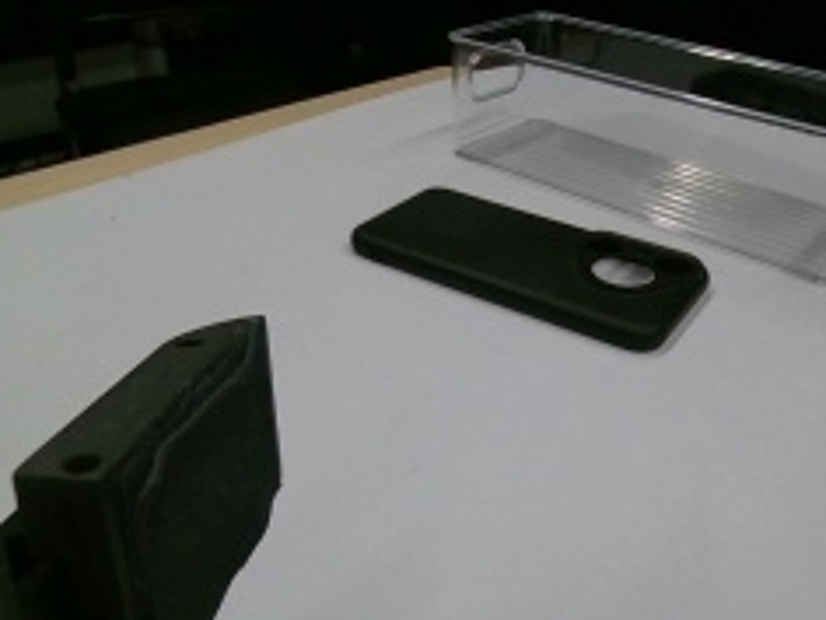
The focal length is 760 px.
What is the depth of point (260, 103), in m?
1.226
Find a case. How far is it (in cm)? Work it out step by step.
Location: (533, 264)
Opposite edges: (366, 221), (687, 309)
Span in pixels = √((687 − 366)² + (309 − 221)²) = 333 px
True span ≈ 16.4 cm
Distance = focal length × true span ÷ span in pixels = 760 × 16.4 ÷ 333 = 37.4 cm
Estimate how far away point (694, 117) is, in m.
0.373
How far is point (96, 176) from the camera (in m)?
0.480
